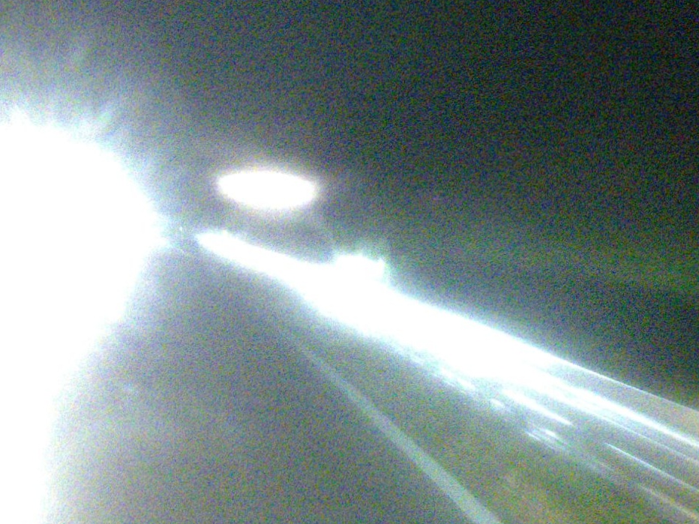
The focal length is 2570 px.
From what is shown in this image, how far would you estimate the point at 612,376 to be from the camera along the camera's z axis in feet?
69.9

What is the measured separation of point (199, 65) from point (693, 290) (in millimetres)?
55299

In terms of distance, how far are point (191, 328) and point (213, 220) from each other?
3389mm

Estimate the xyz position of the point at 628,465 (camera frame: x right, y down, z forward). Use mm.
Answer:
(1483, 1078, 13798)

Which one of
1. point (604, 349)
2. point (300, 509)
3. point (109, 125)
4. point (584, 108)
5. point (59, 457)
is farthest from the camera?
point (109, 125)

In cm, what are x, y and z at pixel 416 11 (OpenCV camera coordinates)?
(205, -758, 7852)

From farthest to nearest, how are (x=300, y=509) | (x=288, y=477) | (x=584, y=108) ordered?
(x=584, y=108) > (x=288, y=477) > (x=300, y=509)

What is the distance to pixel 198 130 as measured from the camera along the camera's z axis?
78575mm

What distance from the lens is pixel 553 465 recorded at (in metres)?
14.4

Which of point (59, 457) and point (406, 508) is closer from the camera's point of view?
point (406, 508)

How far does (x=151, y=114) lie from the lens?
78479 millimetres

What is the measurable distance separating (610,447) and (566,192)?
2553 centimetres

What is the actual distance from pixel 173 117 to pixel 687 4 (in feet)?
145

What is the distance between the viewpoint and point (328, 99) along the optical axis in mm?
78689

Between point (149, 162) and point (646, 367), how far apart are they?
58.1 metres

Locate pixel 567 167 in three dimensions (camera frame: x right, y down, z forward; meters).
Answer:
(3.32, -1.44, 39.54)

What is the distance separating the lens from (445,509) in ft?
44.7

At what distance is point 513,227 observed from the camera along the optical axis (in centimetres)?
4282

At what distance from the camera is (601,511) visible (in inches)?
492

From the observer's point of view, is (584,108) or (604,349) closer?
(604,349)

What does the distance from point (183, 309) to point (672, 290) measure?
53840 mm

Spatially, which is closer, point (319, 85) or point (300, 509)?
point (300, 509)

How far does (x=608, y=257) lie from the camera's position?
31951 mm
